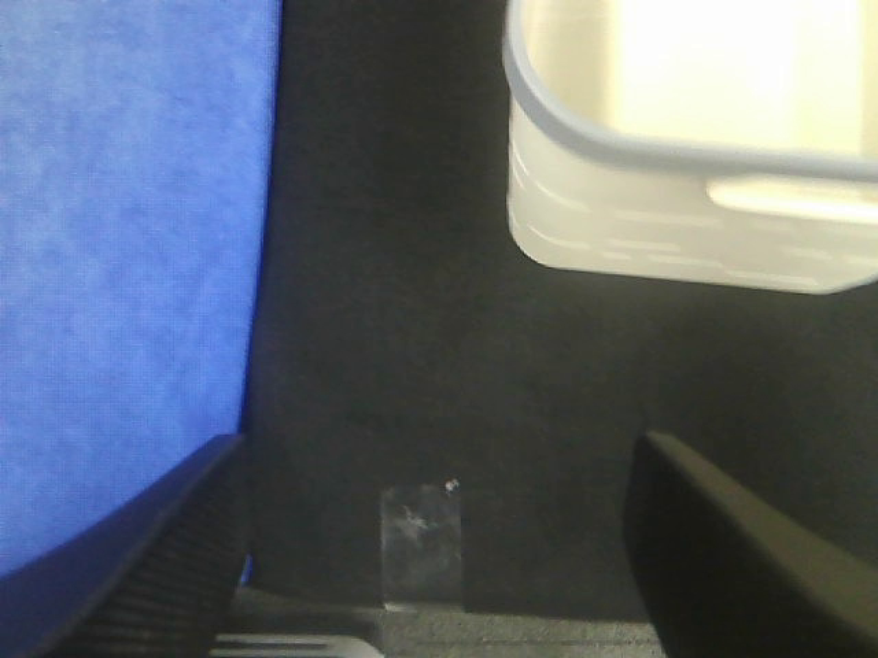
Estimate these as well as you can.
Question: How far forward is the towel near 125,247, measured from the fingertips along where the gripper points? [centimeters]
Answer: 32.4 centimeters

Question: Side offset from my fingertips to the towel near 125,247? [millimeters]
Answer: 192 millimeters to the left

